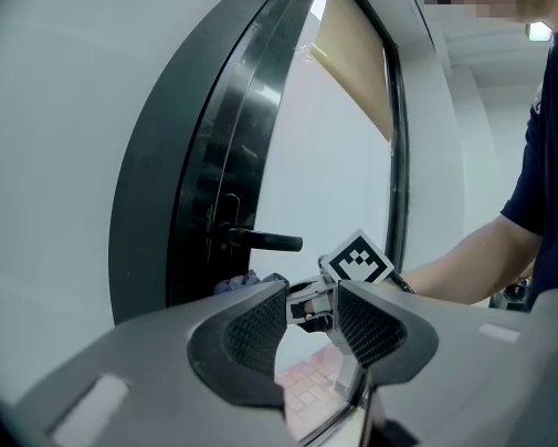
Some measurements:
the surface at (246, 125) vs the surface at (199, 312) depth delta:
17 cm.
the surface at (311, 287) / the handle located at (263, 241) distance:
9 cm.
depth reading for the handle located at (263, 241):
23 cm.
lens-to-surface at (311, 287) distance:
22 cm.
